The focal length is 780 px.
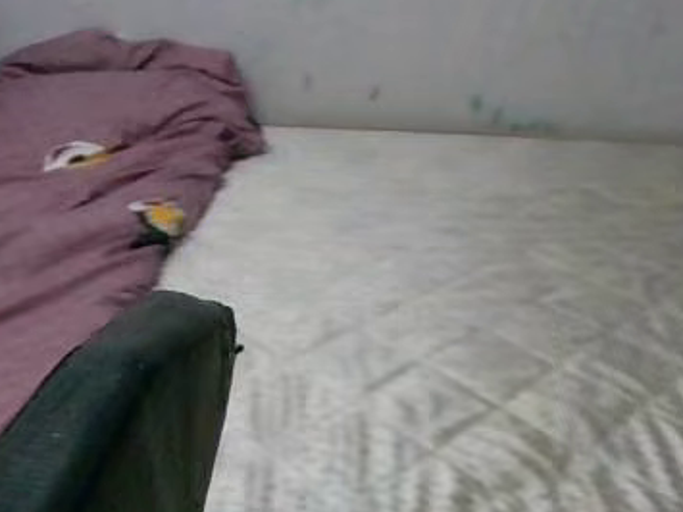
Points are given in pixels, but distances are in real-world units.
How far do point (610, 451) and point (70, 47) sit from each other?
1.070m

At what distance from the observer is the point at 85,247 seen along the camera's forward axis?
0.922 meters

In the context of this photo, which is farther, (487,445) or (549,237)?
(549,237)

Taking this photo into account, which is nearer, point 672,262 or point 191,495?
point 191,495

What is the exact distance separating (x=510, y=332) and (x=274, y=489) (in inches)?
12.56

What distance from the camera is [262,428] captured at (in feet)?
2.253

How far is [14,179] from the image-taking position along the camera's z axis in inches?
42.65

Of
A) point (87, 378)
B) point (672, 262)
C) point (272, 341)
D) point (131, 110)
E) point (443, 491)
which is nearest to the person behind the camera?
point (87, 378)

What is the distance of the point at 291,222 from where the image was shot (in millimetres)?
1052

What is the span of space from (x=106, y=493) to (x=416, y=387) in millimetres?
681

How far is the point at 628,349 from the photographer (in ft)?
2.579

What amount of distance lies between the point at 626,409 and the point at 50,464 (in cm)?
70.8

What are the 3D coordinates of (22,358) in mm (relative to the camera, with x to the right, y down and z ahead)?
(-286, 93, 743)

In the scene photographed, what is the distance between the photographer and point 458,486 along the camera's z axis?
61.8cm

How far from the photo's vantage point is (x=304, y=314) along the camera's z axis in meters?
0.852

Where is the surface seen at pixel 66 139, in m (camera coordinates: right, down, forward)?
(-0.390, -0.166, 1.175)

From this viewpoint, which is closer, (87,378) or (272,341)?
(87,378)

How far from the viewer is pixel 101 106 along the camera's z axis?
122.8cm

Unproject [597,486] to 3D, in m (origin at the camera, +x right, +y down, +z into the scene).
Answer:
(0.207, 0.186, 0.614)

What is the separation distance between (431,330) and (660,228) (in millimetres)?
433

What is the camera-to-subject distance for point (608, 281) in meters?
0.910

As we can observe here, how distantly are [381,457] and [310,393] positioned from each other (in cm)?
10.8

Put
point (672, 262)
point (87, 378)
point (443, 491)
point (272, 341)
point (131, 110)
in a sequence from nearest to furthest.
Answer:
point (87, 378) → point (443, 491) → point (272, 341) → point (672, 262) → point (131, 110)
